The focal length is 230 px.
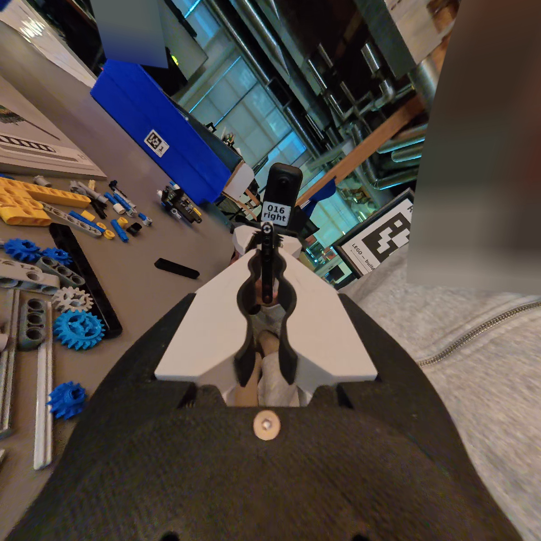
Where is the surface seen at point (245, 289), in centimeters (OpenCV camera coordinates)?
(-1.1, 0.8, 9.9)

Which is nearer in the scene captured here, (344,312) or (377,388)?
(377,388)

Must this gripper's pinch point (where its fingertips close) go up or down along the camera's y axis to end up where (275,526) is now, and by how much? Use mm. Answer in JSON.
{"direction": "down", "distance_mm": 57}

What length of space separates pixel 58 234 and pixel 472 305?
0.337 m

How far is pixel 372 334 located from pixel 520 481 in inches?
6.18

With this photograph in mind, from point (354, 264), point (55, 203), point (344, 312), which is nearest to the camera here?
point (344, 312)

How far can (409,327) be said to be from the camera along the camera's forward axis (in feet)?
0.774

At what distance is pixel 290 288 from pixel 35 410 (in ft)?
0.360

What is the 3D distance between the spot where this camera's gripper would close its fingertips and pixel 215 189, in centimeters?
38.2

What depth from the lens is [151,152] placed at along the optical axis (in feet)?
1.493

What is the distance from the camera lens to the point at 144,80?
408 millimetres

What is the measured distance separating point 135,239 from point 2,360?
15.0cm

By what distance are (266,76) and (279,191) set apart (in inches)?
244.17

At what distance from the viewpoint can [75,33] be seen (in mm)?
1724

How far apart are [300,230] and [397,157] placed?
163.9 cm

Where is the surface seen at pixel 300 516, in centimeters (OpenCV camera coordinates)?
(0.5, 4.2, 3.9)

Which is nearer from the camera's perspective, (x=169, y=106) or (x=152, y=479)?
(x=152, y=479)

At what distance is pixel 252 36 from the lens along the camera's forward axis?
453.9 cm

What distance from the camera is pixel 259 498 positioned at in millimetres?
41

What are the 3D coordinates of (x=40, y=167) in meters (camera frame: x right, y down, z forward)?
(-0.175, -0.078, 0.173)

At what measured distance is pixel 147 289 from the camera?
0.608ft

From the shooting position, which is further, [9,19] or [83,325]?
[9,19]

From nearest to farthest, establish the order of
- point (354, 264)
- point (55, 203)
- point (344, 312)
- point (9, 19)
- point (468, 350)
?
point (344, 312)
point (55, 203)
point (468, 350)
point (9, 19)
point (354, 264)

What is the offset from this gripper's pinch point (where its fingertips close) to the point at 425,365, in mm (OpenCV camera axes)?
(140, 99, 51)

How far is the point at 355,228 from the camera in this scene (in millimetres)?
798

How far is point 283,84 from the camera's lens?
494.8 cm

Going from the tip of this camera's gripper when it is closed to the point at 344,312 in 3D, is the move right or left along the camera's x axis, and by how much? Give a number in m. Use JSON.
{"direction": "right", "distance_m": 0.028}
